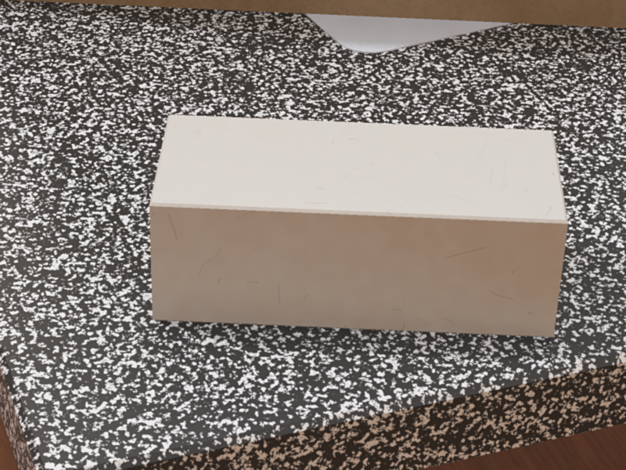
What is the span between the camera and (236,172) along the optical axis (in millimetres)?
545

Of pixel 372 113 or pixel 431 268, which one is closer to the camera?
pixel 431 268

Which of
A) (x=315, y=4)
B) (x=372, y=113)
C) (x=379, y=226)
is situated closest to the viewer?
(x=379, y=226)

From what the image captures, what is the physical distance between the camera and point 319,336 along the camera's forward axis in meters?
0.549

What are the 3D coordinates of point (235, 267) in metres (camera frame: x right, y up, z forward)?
(-0.024, -0.010, 0.540)

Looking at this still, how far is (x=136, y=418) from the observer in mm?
513

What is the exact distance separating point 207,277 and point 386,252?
0.185 ft

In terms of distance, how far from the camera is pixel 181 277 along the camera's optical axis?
54.3 centimetres

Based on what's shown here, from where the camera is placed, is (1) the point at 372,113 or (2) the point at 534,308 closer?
(2) the point at 534,308

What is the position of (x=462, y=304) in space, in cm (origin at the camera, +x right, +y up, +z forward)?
(4.7, -2.2, 54.5)

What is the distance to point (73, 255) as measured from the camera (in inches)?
22.94

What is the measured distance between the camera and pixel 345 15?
2.422 feet

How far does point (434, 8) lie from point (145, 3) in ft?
0.402

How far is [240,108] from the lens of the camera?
670mm

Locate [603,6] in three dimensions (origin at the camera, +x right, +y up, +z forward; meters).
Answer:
(0.122, 0.096, 0.731)

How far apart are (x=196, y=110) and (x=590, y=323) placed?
18.8 centimetres

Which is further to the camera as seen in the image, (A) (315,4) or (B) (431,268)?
(A) (315,4)

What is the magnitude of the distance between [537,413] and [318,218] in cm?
9.3

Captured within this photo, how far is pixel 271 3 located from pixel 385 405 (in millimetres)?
264

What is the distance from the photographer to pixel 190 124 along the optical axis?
569mm

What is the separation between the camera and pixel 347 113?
2.195ft

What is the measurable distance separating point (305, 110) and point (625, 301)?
0.528 ft

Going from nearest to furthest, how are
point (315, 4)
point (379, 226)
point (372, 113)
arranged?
point (379, 226)
point (372, 113)
point (315, 4)
